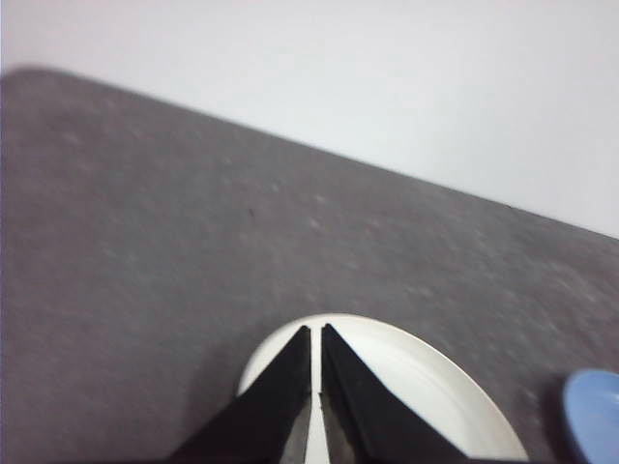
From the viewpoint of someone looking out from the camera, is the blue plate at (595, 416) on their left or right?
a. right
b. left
a
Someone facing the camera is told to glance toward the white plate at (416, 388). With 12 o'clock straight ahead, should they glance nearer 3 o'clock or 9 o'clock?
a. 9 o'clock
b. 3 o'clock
a
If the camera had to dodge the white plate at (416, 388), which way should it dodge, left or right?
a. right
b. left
b
